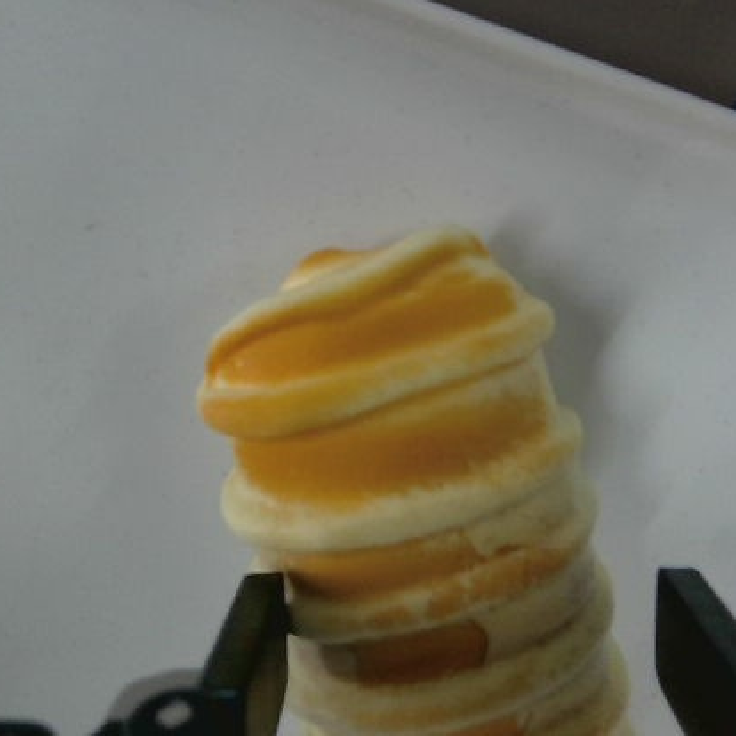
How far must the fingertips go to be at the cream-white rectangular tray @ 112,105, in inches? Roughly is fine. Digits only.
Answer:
5
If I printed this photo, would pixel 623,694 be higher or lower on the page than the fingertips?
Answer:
lower
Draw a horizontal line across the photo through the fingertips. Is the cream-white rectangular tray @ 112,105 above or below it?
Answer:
above
